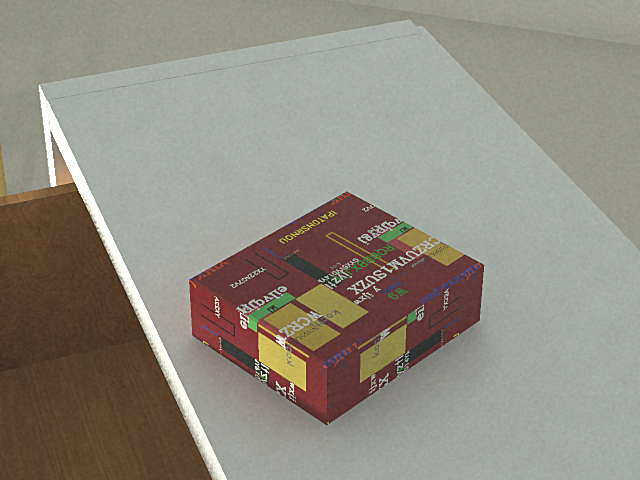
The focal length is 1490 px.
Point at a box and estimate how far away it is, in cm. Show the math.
Position in the image: (336, 304)
Edge pixels: (238, 365), (429, 235)
Apparent span = √((429 − 238)² + (365 − 235)²) = 231 px
Physical span ≈ 9.0 cm
Depth = focal length × physical span ÷ apparent span = 1490 × 9.0 ÷ 231 = 58.1 cm
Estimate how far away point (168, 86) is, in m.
0.728
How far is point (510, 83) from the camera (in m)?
3.875
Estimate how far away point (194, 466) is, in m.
0.714
